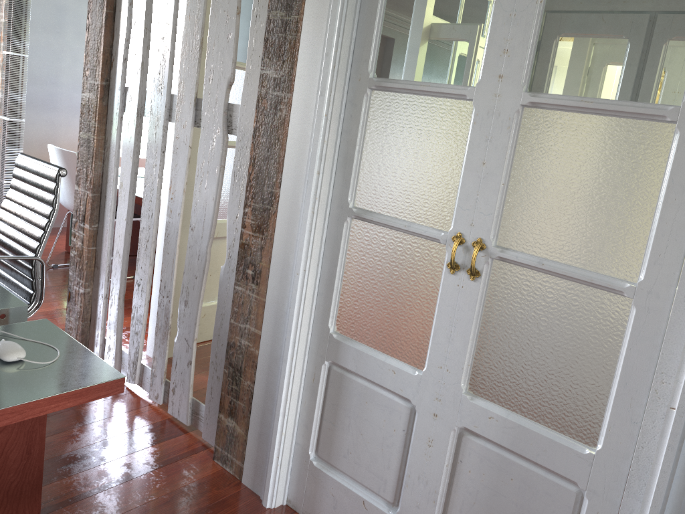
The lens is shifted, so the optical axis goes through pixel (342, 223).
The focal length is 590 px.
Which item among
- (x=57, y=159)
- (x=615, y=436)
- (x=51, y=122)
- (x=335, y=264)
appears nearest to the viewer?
(x=615, y=436)

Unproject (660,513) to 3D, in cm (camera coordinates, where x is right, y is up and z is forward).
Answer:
(70, -64, 130)

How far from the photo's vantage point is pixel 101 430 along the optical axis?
2450 mm

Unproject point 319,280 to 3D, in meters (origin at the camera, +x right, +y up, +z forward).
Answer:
(-0.08, -0.19, 2.01)

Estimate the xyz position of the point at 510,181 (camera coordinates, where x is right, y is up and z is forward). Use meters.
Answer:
(0.45, 0.11, 1.58)

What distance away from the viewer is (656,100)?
1348 mm

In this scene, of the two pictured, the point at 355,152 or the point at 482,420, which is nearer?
the point at 482,420

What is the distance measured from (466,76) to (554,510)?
1.17 metres

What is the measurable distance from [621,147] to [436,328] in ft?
2.30

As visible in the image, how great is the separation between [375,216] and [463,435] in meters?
0.69

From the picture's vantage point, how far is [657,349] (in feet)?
4.44

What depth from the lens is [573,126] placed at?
1.47 metres

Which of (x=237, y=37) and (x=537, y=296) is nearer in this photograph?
(x=537, y=296)

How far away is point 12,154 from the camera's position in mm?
3734

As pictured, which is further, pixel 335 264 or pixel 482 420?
pixel 335 264

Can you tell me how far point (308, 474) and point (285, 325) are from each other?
1.76 feet

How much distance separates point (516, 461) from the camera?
1.60 meters

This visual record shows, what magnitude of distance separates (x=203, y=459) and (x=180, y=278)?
3.49 feet

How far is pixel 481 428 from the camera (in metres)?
1.64

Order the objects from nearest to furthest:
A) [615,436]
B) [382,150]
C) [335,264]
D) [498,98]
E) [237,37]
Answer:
[615,436] < [498,98] < [382,150] < [335,264] < [237,37]

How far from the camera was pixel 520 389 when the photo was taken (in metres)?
1.58

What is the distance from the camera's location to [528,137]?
1.54 m

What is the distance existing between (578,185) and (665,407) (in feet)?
1.79
